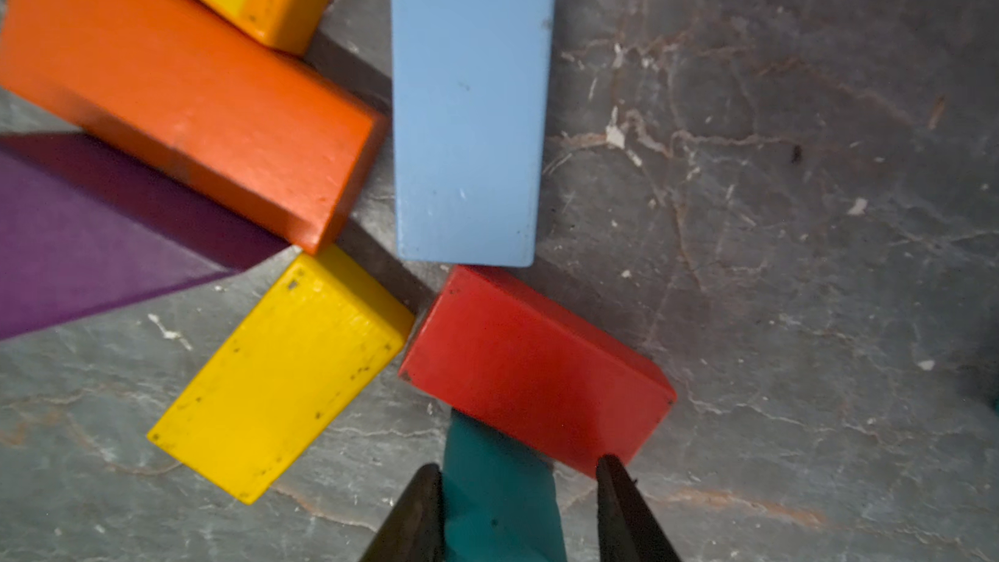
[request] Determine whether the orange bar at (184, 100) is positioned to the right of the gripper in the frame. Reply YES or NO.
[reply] NO
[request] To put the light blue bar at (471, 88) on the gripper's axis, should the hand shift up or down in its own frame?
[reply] up
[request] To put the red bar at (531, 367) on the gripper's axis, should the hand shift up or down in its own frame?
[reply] up
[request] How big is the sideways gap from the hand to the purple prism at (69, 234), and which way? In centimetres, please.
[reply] 7.4 to the left
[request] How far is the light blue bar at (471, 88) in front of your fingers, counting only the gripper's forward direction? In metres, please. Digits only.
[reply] 0.019
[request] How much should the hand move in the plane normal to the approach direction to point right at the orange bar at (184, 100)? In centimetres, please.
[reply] 6.1 to the left, 8.0 up
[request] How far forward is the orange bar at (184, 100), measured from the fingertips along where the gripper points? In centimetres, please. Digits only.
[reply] 1.5
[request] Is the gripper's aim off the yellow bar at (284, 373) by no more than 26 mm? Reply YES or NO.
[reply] NO
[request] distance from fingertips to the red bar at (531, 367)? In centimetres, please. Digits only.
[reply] 2.9
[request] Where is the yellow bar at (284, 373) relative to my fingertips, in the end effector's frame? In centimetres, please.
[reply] 5.3 to the left, 2.7 up, 0.9 forward
